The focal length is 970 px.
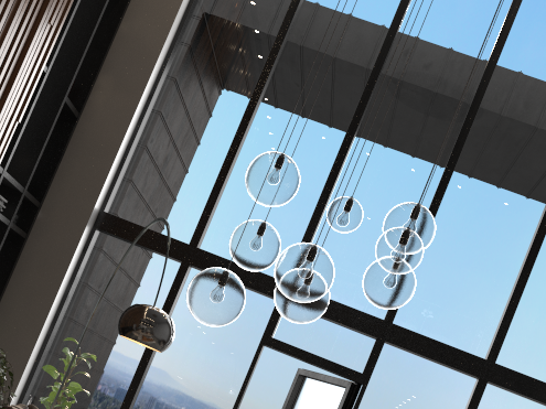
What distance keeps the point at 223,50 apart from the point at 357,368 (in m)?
2.96

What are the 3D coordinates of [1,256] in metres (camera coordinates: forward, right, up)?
(7.85, -2.24, -0.42)

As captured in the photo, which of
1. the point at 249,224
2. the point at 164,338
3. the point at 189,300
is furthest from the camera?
the point at 164,338

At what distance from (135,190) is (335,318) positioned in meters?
2.03

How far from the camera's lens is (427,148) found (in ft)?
27.0

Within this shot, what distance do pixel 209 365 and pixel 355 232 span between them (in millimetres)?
1637

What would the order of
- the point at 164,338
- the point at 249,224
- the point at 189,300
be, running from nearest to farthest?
1. the point at 189,300
2. the point at 249,224
3. the point at 164,338

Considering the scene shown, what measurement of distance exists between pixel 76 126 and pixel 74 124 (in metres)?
0.04

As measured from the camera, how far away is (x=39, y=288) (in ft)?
25.6

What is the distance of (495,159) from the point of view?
26.9 feet

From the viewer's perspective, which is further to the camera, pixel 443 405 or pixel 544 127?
pixel 544 127

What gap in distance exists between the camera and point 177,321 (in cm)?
796

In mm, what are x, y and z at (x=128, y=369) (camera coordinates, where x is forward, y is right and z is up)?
(7863, -1197, -1365)

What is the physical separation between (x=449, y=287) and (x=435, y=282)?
0.12 meters

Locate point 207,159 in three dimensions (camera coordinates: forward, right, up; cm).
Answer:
(830, -56, 37)

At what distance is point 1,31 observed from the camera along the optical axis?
235 inches

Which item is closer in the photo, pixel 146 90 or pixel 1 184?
pixel 1 184

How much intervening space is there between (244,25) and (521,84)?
2367mm

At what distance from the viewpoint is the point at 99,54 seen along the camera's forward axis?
8258mm

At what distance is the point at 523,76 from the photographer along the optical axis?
8.36 metres

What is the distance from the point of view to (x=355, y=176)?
8203mm

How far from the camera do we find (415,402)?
303 inches

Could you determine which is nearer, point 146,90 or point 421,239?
point 421,239
